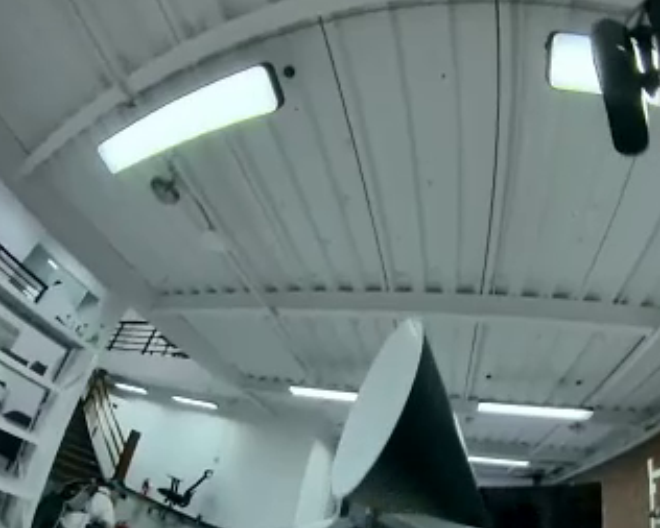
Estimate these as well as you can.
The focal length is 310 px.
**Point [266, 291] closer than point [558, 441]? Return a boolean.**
True

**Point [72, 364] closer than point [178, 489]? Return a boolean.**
True

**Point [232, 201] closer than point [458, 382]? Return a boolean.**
True

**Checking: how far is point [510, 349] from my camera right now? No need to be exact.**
2.6 m

